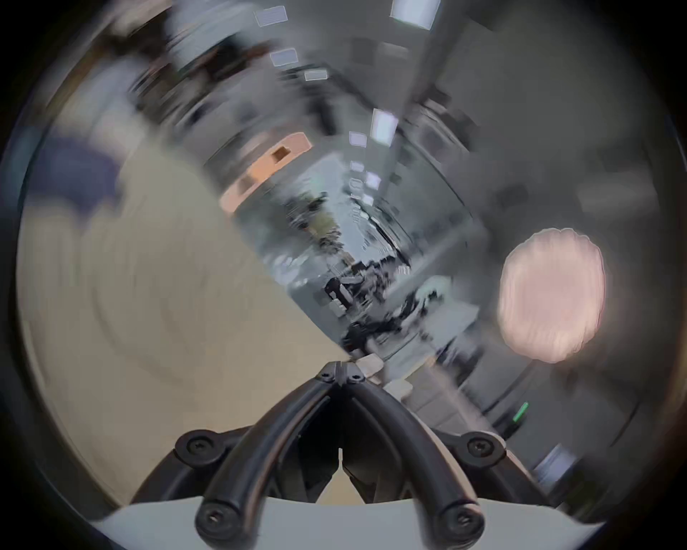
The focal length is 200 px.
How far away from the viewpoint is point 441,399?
0.77 meters

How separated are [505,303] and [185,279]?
174.4 cm

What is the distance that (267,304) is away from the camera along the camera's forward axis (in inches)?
32.91

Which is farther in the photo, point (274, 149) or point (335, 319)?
point (274, 149)

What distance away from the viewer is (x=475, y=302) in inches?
262.11

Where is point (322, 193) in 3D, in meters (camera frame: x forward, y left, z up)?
(7.051, 0.758, 2.983)

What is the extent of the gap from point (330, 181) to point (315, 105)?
286.3 cm

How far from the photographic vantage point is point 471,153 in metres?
4.05

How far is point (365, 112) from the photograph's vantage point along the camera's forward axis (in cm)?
604.6

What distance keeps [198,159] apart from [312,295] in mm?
2717

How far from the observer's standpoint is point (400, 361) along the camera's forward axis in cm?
304.8

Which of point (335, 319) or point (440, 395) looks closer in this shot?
point (440, 395)

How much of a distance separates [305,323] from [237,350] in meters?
0.55

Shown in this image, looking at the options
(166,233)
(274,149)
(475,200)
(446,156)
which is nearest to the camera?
(166,233)

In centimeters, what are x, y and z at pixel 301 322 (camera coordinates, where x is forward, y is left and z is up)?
(100.2, 21.6, -23.8)

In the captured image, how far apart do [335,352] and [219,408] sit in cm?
78.8

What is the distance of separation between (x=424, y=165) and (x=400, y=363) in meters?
6.36

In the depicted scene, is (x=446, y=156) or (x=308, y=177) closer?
(x=446, y=156)

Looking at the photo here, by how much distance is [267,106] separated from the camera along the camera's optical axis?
5611 millimetres

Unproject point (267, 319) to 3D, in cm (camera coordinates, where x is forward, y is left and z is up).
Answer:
(74.6, 29.7, -17.2)

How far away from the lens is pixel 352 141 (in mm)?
6505

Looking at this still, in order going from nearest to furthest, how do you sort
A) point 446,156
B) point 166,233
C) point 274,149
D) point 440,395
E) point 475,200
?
point 166,233 → point 440,395 → point 446,156 → point 475,200 → point 274,149

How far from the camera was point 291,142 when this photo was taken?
20.976 feet
